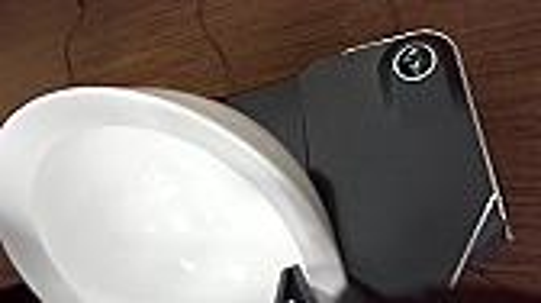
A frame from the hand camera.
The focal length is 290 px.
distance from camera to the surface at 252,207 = 14.4 cm
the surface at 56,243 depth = 16.4 cm
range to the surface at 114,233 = 16.4 cm
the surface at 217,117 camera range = 12.1 cm
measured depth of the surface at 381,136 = 41.8 cm
